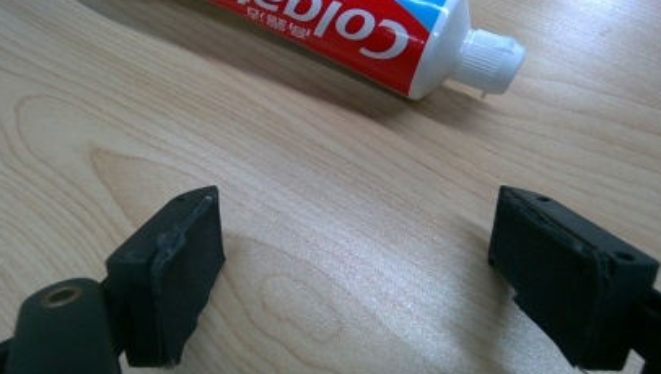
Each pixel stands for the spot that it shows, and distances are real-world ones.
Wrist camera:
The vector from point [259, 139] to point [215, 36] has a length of 59 millimeters.
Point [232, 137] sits 125 millimeters from the camera.
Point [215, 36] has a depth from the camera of 150 millimeters.
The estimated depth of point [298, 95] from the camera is 134 millimeters.
